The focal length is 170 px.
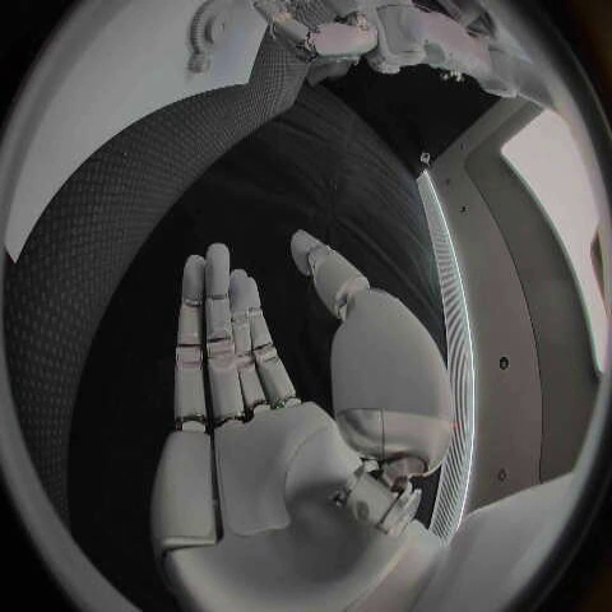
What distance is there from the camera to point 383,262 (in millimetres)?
998

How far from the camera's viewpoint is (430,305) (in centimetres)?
130.2

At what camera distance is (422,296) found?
124.5 cm

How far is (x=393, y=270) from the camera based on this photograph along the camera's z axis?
104.6 centimetres
